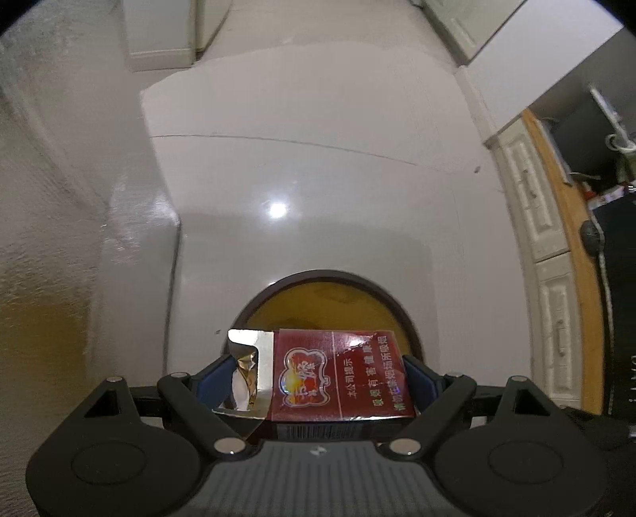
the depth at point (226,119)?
64.6 cm
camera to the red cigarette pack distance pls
12.2 cm
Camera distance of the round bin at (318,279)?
35.4 cm
